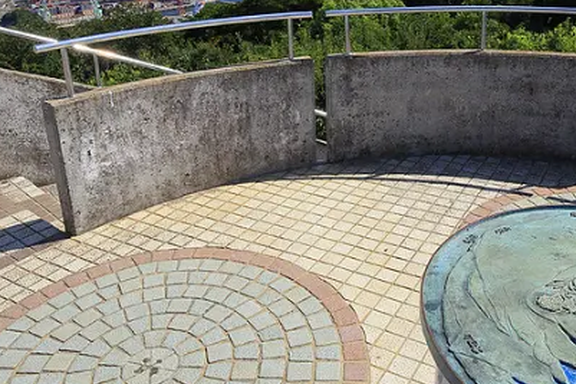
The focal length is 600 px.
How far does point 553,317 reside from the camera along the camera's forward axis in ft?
7.73

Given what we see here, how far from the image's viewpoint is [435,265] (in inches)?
108

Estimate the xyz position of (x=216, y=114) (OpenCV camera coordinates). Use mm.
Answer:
(-679, -773, 5832)

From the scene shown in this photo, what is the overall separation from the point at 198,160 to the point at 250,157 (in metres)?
0.55

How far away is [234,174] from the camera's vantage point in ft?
20.3

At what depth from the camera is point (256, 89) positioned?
5.91m

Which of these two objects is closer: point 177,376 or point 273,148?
point 177,376

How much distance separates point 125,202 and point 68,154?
2.39 feet

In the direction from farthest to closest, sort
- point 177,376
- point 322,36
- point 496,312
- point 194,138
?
point 322,36, point 194,138, point 177,376, point 496,312

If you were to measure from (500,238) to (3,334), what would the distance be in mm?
3315

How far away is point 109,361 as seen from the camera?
4.02 metres

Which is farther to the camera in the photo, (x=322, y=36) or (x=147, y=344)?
(x=322, y=36)

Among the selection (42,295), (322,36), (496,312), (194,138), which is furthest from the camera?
(322,36)

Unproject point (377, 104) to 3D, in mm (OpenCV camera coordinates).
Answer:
(946, -934, 6173)

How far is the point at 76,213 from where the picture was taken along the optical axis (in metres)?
5.36

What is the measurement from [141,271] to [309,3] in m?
21.2

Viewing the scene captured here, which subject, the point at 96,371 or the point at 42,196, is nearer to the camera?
the point at 96,371

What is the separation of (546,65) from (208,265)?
12.4 ft

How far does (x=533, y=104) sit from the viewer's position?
5918 mm

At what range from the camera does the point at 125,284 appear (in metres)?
4.75

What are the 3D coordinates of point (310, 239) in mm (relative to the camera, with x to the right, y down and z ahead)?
(210, 374, 5144)

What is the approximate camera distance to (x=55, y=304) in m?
4.59

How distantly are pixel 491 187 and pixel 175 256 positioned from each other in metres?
2.98
